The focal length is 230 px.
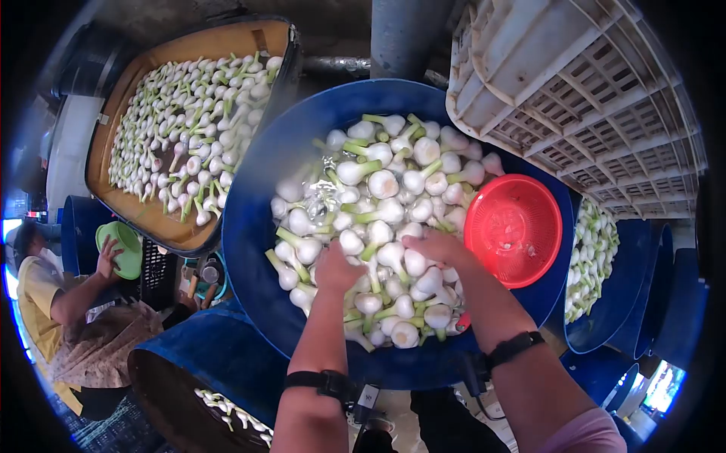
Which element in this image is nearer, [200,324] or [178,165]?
[200,324]

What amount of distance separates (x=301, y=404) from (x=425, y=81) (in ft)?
2.712

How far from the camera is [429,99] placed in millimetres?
423

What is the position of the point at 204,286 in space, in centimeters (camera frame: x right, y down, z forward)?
(-57.0, 21.0, 69.9)

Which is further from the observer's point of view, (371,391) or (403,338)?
(403,338)

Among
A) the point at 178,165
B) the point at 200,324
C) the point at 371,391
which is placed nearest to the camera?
the point at 371,391

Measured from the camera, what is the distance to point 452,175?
0.451 meters

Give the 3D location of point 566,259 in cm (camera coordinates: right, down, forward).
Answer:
(41.0, 6.1, 31.8)

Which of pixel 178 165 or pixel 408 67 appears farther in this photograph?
pixel 178 165

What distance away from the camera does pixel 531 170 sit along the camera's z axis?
373 mm

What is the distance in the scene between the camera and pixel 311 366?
248mm

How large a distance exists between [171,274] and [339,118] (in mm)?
1014

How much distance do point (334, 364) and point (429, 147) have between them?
42.1cm

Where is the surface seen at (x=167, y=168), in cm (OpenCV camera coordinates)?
(-67.6, -21.4, 58.8)

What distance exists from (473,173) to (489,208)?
84mm

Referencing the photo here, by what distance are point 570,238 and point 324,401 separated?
503 mm

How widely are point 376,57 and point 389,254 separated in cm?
42.8

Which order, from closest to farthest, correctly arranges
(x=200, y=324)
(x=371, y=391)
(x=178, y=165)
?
(x=371, y=391), (x=200, y=324), (x=178, y=165)

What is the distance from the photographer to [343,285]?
0.361 m

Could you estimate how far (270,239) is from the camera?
0.484 meters

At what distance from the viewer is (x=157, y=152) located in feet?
1.931

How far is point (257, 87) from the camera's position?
0.574m

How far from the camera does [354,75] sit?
64.2 cm
